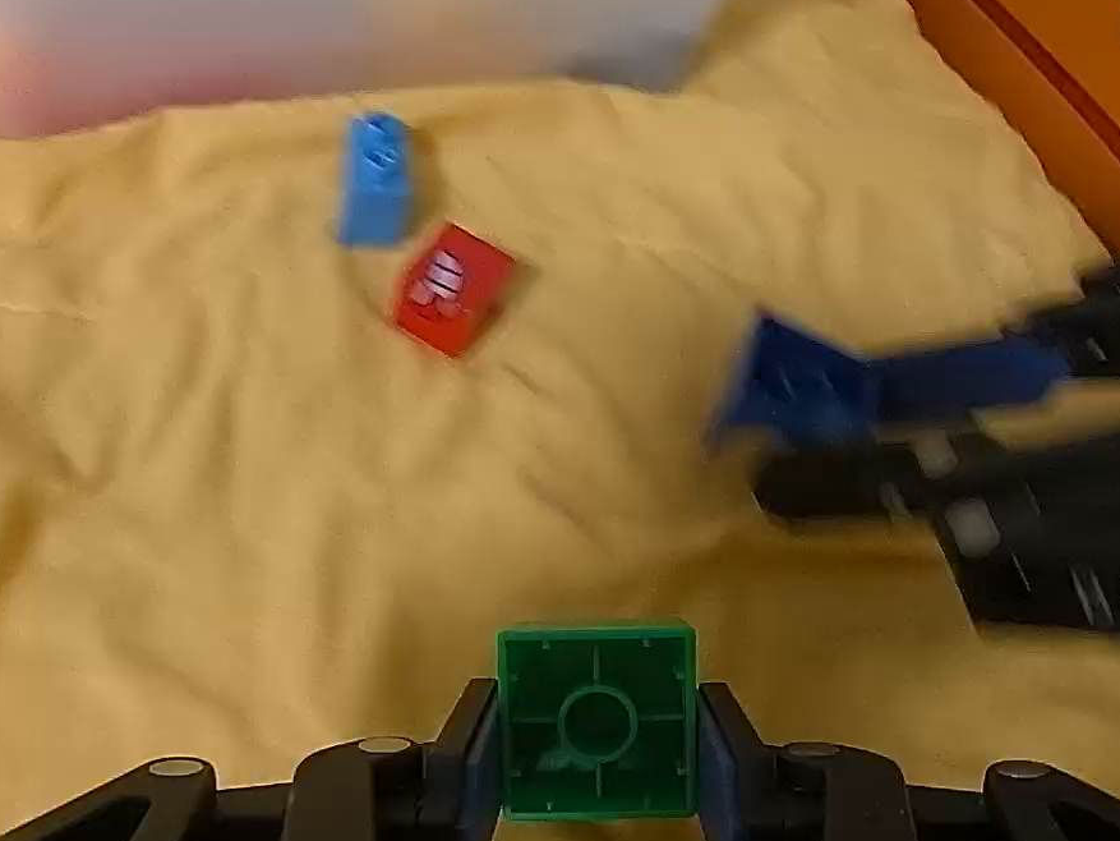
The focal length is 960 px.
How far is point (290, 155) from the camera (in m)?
0.244
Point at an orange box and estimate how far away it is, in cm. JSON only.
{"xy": [1084, 56], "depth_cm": 35.5}
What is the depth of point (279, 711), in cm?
16.7
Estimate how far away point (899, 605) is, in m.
0.216
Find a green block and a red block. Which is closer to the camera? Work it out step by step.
Green block: at (595, 724), depth ≈ 13.8 cm
Red block: at (455, 286), depth ≈ 21.7 cm
Depths: 13.8 < 21.7
Answer: green block
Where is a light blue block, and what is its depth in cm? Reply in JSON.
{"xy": [378, 180], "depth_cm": 22.7}
